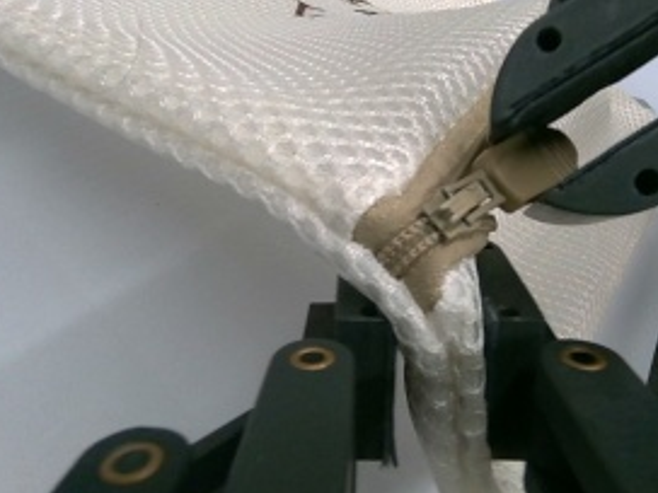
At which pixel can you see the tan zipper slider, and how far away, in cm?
[463, 211], 7.2 cm
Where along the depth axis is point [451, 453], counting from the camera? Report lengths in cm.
7.8 cm
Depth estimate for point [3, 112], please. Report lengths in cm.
13.1 cm
